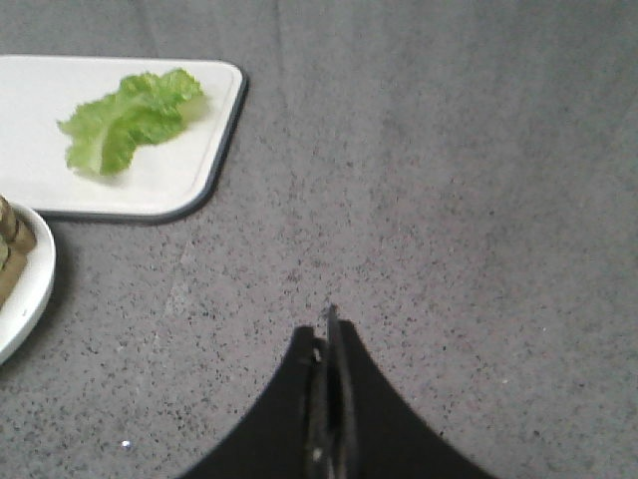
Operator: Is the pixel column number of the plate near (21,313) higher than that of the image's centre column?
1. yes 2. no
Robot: 2
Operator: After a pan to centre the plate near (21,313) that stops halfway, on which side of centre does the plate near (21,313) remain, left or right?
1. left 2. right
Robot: 1
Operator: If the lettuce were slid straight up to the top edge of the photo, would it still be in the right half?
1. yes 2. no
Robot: 2
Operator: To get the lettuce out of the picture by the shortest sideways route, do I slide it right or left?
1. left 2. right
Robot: 1
